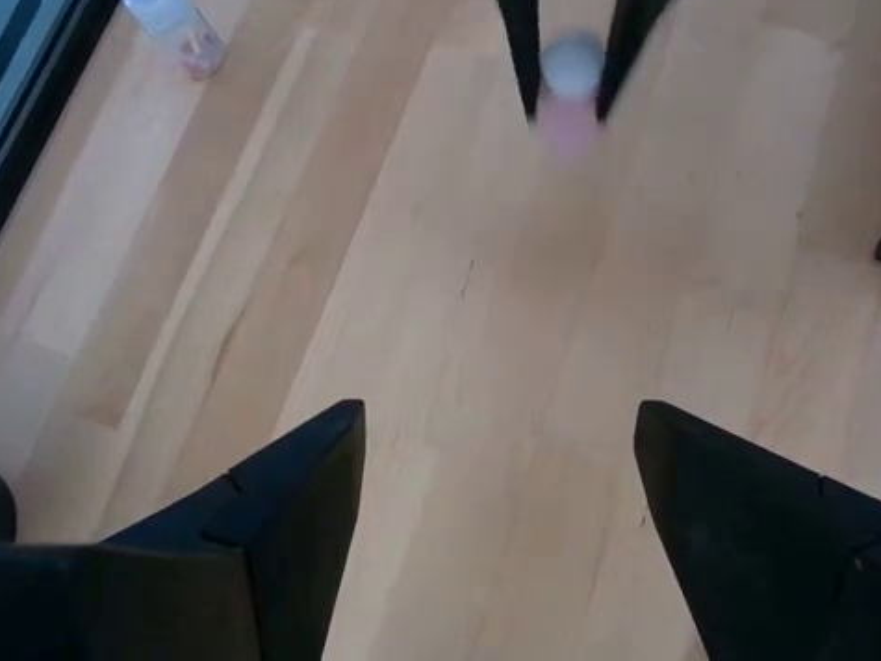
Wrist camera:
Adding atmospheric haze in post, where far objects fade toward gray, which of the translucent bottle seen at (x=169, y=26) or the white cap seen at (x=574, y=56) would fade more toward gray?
the translucent bottle
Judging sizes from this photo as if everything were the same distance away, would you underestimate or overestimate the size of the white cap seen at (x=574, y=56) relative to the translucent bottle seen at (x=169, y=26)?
overestimate
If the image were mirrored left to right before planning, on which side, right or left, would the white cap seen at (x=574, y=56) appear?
left
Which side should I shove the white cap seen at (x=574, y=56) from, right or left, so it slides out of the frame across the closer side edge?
left
